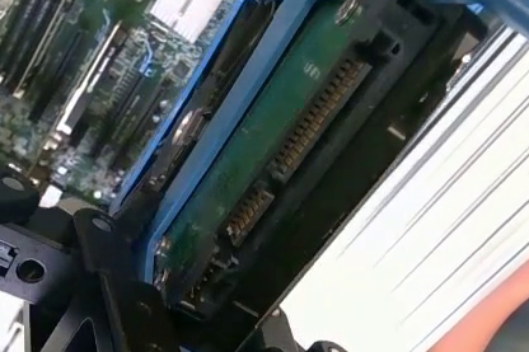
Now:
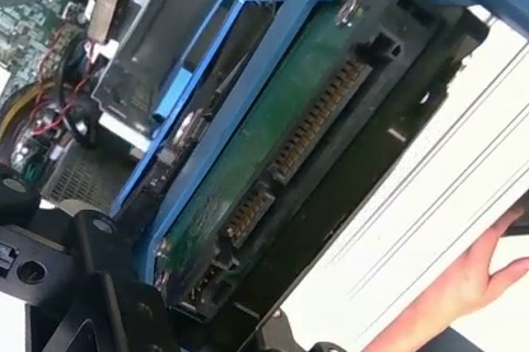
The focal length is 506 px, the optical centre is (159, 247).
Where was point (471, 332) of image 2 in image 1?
out of view
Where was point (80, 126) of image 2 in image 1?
hidden
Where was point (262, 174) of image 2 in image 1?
moved
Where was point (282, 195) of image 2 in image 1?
moved
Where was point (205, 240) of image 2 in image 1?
moved
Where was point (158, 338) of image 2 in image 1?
on the gripper
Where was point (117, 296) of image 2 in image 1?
on the gripper
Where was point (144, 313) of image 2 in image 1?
on the gripper
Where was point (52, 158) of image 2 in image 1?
hidden
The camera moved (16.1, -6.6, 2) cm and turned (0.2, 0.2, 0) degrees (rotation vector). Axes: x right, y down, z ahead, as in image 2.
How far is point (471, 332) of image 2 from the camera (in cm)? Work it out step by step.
Match in image 1: out of view, so can't triangulate
Depth ≈ 66.0 cm
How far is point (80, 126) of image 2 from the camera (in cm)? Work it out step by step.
Match in image 1: hidden, so can't triangulate
Depth ≈ 34.2 cm
